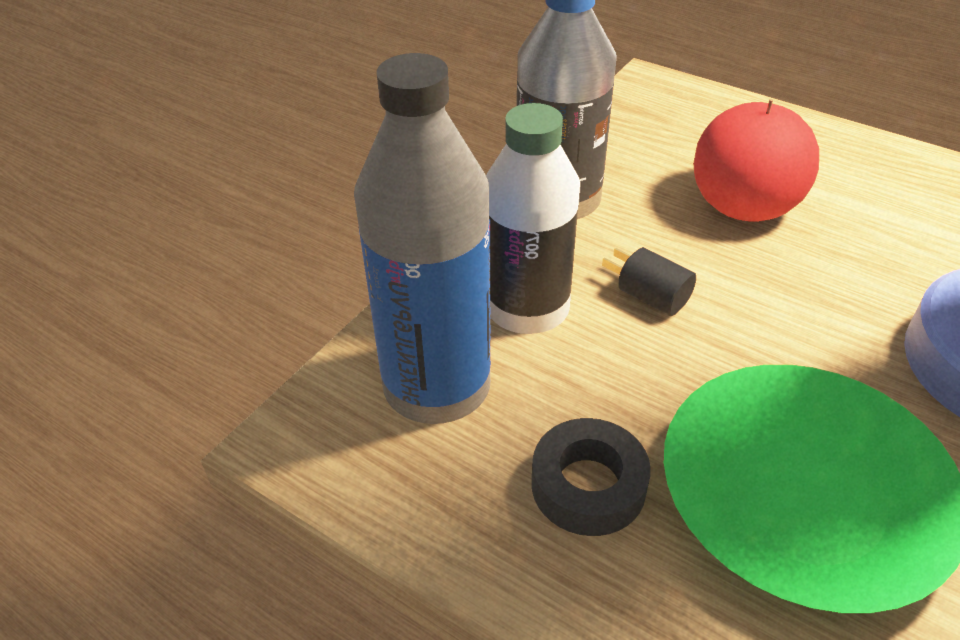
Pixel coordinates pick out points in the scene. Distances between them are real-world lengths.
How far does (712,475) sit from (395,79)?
0.834ft

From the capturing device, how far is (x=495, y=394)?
0.491 meters

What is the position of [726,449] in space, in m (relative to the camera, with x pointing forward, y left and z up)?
(0.455, -0.132, -0.069)

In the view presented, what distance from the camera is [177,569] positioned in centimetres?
144.5

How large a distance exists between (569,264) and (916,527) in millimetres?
226

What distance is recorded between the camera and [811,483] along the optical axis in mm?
441

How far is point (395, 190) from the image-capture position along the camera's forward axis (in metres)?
0.373

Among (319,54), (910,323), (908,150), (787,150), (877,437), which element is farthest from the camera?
(319,54)

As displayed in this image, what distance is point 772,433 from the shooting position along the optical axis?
463mm

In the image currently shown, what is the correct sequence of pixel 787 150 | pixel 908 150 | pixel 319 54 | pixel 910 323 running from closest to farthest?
1. pixel 910 323
2. pixel 787 150
3. pixel 908 150
4. pixel 319 54

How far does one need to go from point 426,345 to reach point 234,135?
6.968 feet

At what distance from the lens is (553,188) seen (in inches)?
17.95

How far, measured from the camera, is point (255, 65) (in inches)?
104.53

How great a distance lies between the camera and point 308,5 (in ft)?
9.659

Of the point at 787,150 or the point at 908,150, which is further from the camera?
the point at 908,150

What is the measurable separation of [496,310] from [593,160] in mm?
131

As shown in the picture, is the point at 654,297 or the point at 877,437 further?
the point at 654,297

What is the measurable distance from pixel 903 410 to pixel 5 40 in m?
3.101

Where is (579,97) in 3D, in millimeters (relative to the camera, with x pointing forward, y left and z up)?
(532, -62, 139)

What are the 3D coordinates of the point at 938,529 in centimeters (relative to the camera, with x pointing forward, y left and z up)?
(40.8, -22.0, -10.0)

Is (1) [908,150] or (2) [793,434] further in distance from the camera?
(1) [908,150]

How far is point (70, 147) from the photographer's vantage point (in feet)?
7.709

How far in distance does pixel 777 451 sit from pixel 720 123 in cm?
23.0
